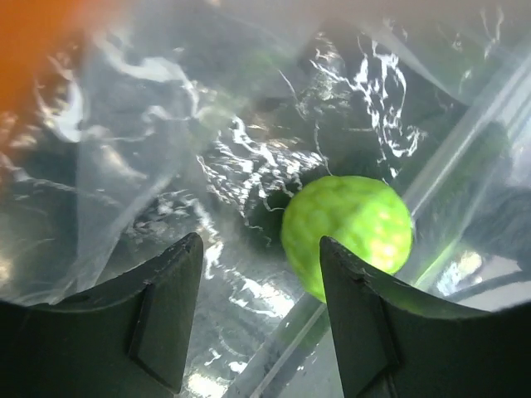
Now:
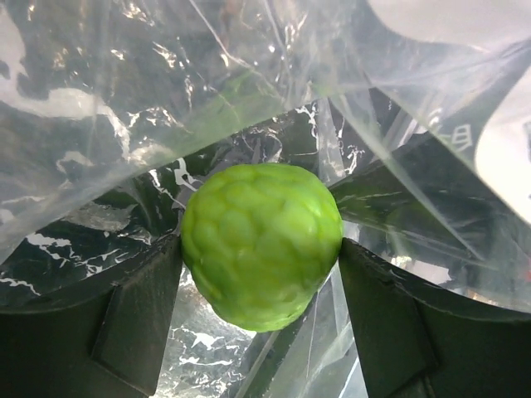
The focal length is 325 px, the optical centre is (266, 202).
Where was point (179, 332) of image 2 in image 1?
[231, 274]
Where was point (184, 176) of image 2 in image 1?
[242, 136]
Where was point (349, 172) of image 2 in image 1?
[409, 153]
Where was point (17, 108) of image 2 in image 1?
[121, 70]
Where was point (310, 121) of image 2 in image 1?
[366, 99]
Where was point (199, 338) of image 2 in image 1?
[248, 284]
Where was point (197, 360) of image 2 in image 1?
[245, 303]
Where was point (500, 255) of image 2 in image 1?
out of view
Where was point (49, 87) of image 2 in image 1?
[143, 56]
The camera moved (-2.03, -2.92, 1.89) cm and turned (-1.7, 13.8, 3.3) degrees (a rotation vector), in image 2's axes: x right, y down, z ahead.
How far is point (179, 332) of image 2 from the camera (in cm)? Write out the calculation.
In image 1: (231, 274)
Lens distortion: small
Corrected for the turn = (231, 274) rotated by (1.7, -13.8, -3.3) degrees = (153, 272)
Shift in y = 272 − 332 = -60 px
Pixels from centre = 272 − 202 = 70 px
Depth = (focal length × move down − pixels from centre × move ahead) ÷ shift = (325 × (-2.92) − 70 × 1.89) ÷ (-60) = (-949 − 132.3) ÷ (-60) = -1081.3 ÷ (-60) = 18.0 cm
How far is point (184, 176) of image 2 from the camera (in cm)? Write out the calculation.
In image 1: (242, 136)
Lens distortion: small
Corrected for the turn = (242, 136) rotated by (1.7, -13.8, -3.3) degrees = (155, 126)
Shift in y = 126 − 176 = -50 px
Pixels from centre = 126 − 202 = -76 px
Depth = (focal length × move down − pixels from centre × move ahead) ÷ shift = (325 × (-2.92) − (-76) × 1.89) ÷ (-50) = (-949 − (-143.64)) ÷ (-50) = -805.36 ÷ (-50) = 16.1 cm
